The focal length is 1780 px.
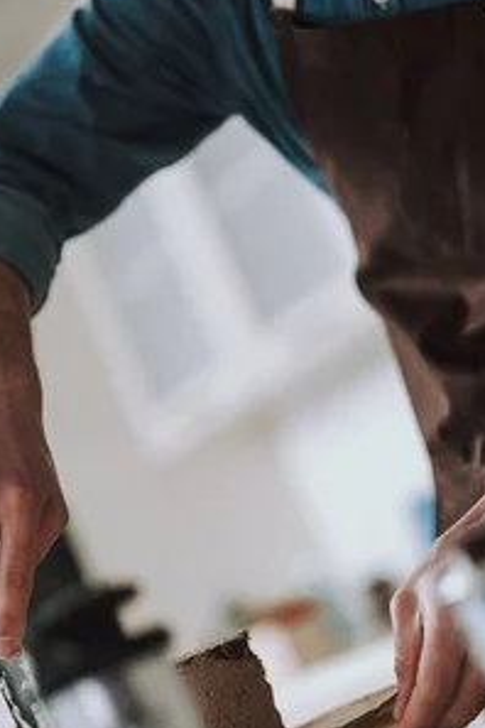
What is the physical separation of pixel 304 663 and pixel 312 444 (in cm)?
128

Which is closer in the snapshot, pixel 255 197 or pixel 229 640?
pixel 229 640

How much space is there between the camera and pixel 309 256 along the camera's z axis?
4610mm

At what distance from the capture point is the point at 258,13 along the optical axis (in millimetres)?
1649

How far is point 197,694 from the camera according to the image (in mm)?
1317

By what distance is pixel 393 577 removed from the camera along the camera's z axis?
4897 mm

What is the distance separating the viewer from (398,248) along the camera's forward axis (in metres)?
1.58

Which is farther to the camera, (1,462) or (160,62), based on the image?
(160,62)

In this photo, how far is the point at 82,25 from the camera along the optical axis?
69.5 inches

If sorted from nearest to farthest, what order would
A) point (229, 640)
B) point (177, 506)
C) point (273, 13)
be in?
point (229, 640), point (273, 13), point (177, 506)

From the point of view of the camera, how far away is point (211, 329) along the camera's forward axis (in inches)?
197

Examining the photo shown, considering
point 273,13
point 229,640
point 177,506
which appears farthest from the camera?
point 177,506

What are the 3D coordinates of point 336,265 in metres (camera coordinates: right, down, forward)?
(0.24, -0.25, 4.52)

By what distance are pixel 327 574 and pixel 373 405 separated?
588mm

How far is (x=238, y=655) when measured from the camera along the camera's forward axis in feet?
4.44

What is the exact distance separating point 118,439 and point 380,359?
90cm

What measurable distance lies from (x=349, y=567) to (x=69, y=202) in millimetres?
3968

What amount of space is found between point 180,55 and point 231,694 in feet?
2.22

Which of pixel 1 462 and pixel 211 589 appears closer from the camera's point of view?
pixel 1 462

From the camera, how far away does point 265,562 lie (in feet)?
19.1

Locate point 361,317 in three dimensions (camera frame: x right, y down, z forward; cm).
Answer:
(30, -12, 449)

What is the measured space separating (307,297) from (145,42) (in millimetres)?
2910

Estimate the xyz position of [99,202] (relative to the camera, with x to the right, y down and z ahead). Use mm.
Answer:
(-147, -166, 1826)
